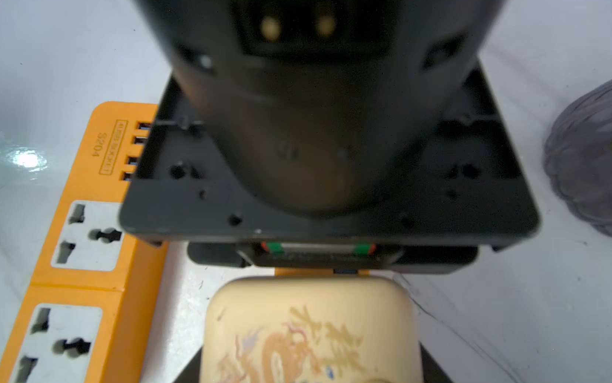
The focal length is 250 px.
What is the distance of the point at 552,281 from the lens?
154 mm

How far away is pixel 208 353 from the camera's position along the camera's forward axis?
0.061 metres

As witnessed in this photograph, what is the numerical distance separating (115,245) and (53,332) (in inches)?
1.69

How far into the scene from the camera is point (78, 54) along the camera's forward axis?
207mm

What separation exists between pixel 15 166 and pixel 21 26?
12.6cm

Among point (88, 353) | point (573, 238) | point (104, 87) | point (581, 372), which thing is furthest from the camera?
point (104, 87)

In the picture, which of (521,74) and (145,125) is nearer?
(145,125)

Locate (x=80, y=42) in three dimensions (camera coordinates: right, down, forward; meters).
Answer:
(-0.186, -0.115, 0.211)

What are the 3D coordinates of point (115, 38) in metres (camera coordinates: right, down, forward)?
(-0.159, -0.119, 0.212)

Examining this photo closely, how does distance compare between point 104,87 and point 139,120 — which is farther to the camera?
point 104,87

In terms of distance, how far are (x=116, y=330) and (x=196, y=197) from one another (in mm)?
105

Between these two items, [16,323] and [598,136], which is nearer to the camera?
[16,323]

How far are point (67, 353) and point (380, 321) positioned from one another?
14.5 cm

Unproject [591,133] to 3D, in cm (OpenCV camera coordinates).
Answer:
(16.8, -3.2, 14.4)

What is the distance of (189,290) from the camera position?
15.3 cm

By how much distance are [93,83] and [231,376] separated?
0.236 m

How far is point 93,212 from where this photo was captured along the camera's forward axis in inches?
5.29

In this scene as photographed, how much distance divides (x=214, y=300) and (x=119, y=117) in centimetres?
14.1

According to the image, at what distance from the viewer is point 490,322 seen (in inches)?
5.80

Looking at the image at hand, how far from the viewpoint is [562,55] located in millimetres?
209

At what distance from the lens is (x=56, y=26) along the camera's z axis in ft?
0.708

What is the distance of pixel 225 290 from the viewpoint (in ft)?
0.218

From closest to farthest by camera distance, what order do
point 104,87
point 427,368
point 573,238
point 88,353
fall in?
point 427,368
point 88,353
point 573,238
point 104,87
